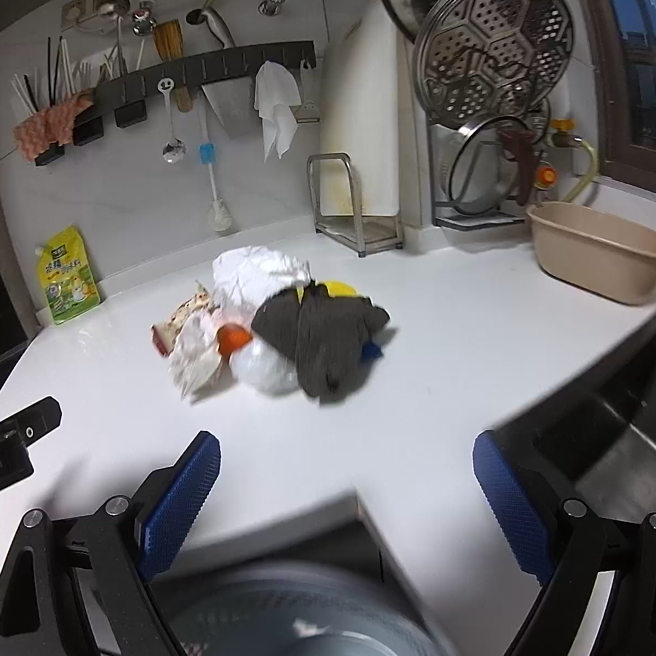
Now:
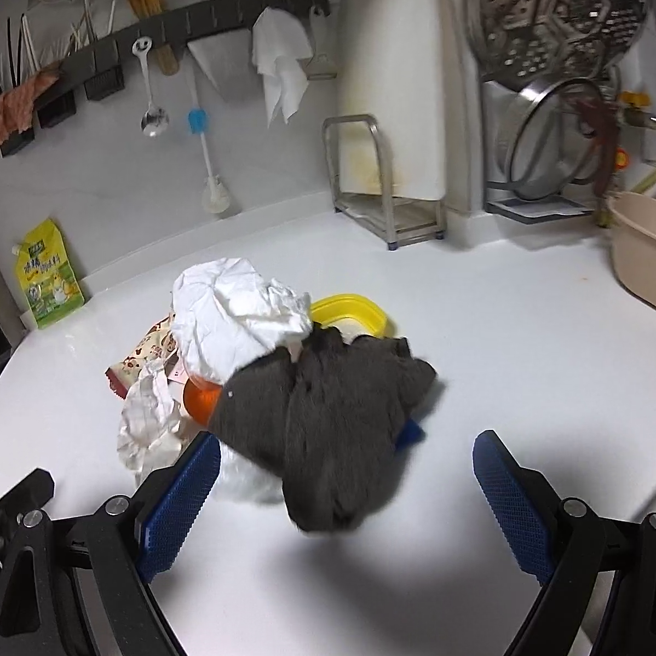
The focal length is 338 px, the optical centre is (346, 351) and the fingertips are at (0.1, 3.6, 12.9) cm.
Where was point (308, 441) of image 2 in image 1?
[311, 331]
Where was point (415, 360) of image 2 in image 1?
[374, 307]
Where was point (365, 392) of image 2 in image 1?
[343, 315]
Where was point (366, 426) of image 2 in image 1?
[344, 331]
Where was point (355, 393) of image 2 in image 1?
[336, 314]
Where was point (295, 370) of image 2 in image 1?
[301, 300]
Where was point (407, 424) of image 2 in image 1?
[370, 341]
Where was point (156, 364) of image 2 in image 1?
[200, 312]
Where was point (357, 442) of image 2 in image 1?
[339, 338]
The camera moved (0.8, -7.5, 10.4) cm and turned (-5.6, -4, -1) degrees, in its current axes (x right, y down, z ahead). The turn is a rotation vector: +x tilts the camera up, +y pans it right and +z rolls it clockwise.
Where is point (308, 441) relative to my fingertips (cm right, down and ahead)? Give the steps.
Match in image 1: (311, 331)
Lens distortion: small
Corrected for the turn = (311, 331) rotated by (5.6, 4, 1) degrees = (335, 297)
Parallax in y = 297 - 441 = -144 px
Pixels from centre = 297 - 351 = -54 px
Depth = (focal length * move down - pixels from centre * move ahead) / parallax = (338 * (-7.5) - (-54) * 10.4) / (-144) = (-2535 - (-561.6)) / (-144) = -1973.4 / (-144) = 13.7 cm
Right of the camera = (x - centre x) * depth / focal length = (308 - 346) * 13.7 / 338 = -1.5 cm
Down from the camera = (y - centre y) * depth / focal length = (441 - 351) * 13.7 / 338 = 3.6 cm
Offset = (right, down, depth) - fingertips = (-1.5, 3.6, 13.7) - (0.1, 3.6, 12.9) = (-1.6, 0.0, 0.8) cm
Would closing now pinch that exact spot? maybe
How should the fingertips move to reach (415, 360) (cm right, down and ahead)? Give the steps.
Match in image 1: (374, 307)
Lens distortion: small
Corrected for the turn = (374, 307) rotated by (5.6, 4, 1) degrees = (400, 273)
Parallax in y = 273 - 360 = -87 px
Pixels from centre = 273 - 351 = -78 px
Depth = (focal length * move down - pixels from centre * move ahead) / parallax = (338 * (-7.5) - (-78) * 10.4) / (-87) = (-2535 - (-811.2)) / (-87) = -1723.8 / (-87) = 19.8 cm
Right of the camera = (x - centre x) * depth / focal length = (415 - 346) * 19.8 / 338 = 4.0 cm
Down from the camera = (y - centre y) * depth / focal length = (360 - 351) * 19.8 / 338 = 0.5 cm
Offset = (right, down, depth) - fingertips = (4.0, 0.5, 19.8) - (0.1, 3.6, 12.9) = (3.9, -3.1, 6.9) cm
Would closing now pinch that exact spot? no
